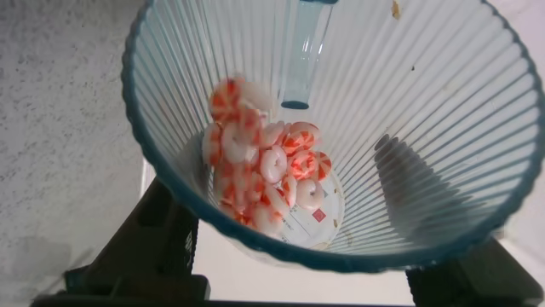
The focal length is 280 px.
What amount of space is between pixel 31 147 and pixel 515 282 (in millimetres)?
308

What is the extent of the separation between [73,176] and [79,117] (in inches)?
3.32

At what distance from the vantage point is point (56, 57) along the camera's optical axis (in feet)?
0.653

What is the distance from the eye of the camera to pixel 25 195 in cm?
25.6

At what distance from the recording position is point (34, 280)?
36.7cm

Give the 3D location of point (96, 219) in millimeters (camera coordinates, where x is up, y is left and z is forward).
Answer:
(-98, 271, 427)

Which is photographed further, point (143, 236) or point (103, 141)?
point (103, 141)

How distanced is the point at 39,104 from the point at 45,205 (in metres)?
0.138

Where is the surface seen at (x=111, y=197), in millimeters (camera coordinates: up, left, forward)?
(-63, 247, 425)

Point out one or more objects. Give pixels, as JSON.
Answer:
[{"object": "solid", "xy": [265, 166]}, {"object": "cup", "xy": [409, 111]}]

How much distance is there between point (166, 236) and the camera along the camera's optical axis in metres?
0.075

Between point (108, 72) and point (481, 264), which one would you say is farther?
point (108, 72)

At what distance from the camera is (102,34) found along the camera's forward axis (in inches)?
8.79

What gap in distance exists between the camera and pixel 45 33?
0.595 feet

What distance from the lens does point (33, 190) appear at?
0.261 metres

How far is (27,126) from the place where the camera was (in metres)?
0.212

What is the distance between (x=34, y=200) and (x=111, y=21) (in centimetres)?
19.2

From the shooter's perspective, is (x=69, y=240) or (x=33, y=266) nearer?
(x=33, y=266)
